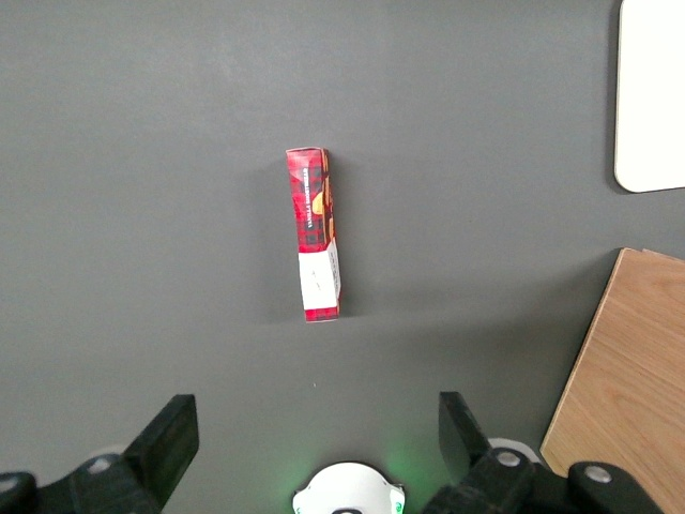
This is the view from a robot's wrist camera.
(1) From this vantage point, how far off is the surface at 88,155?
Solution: 57.0 centimeters
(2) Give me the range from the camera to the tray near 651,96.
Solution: 55.5 centimeters
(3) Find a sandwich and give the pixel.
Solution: not found
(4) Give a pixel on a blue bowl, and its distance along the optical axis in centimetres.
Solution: not in view
